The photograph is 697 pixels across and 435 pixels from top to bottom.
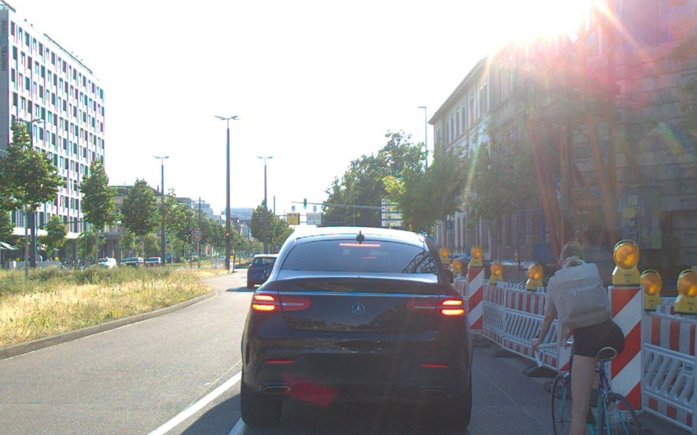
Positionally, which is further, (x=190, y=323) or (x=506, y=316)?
(x=190, y=323)

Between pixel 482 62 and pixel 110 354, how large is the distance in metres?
41.6

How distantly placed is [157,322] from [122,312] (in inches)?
31.7

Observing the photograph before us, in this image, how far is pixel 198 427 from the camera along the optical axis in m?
7.67

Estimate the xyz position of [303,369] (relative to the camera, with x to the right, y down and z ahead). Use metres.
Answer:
(-0.35, 1.14, 6.94)

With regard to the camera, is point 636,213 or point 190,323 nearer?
point 636,213

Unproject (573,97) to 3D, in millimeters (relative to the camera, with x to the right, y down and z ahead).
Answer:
(4038, -2042, 15815)

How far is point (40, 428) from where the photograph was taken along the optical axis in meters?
7.59

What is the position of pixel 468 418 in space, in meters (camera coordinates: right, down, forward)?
(1.05, 1.67, 7.63)

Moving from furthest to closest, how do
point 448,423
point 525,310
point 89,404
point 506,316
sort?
point 506,316
point 525,310
point 89,404
point 448,423

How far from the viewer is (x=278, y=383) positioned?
23.0 feet

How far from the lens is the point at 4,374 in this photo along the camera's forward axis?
10.8 m

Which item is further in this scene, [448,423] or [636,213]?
[636,213]

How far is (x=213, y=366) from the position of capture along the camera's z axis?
38.2 ft

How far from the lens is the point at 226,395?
939 cm

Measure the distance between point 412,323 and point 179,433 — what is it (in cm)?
219

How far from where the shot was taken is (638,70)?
56.0 feet

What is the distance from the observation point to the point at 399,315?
698 cm

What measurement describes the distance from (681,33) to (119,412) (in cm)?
886

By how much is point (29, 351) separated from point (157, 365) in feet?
7.79

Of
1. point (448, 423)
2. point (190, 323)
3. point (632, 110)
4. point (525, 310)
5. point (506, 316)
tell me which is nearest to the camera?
point (448, 423)

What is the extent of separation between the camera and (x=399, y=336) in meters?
6.97

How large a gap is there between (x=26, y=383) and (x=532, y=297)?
6.66 meters
